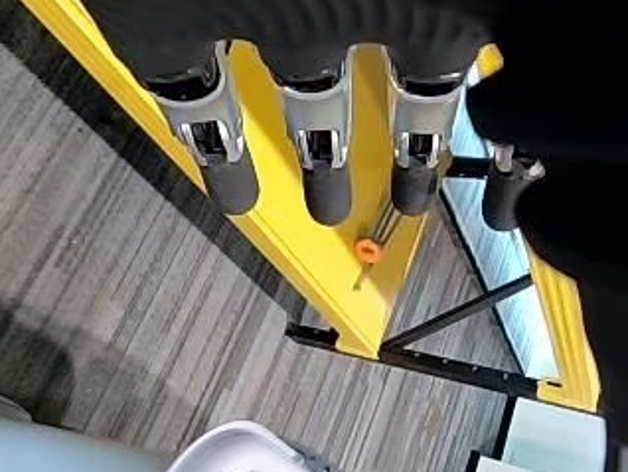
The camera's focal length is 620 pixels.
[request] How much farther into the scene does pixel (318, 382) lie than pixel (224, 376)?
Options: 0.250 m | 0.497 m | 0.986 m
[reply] 0.250 m
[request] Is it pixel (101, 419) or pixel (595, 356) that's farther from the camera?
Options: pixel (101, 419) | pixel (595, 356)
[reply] pixel (101, 419)
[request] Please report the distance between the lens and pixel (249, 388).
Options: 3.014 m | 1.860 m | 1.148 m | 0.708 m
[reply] 1.148 m
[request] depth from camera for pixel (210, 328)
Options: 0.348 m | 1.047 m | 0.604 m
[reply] 1.047 m
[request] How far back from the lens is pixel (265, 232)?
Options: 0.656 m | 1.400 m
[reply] 0.656 m
